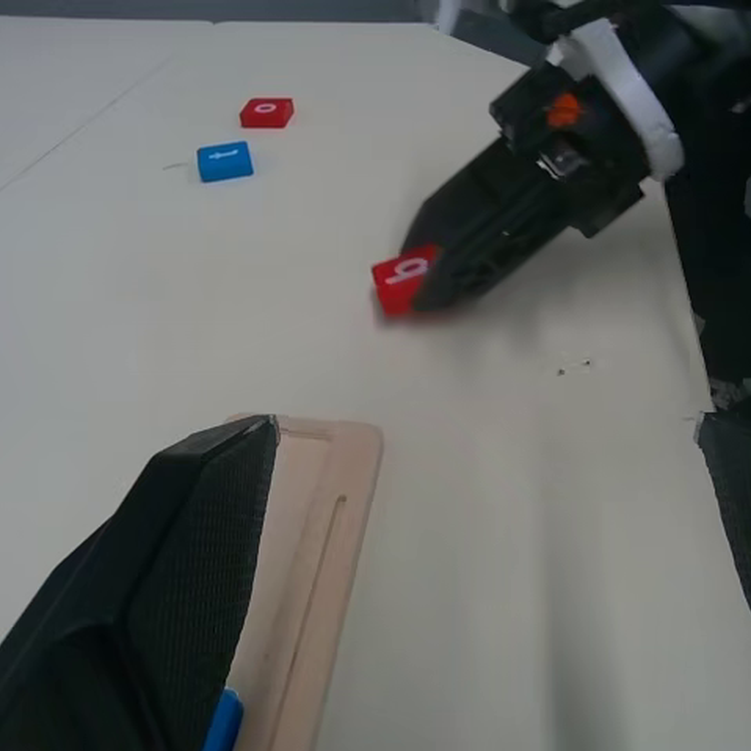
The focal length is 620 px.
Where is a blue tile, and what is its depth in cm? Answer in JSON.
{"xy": [224, 160], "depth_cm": 37.9}
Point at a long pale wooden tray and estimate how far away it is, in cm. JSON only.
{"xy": [325, 461], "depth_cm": 22.8}
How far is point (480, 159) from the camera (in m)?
0.249
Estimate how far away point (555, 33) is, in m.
0.219
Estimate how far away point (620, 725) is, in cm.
16.7
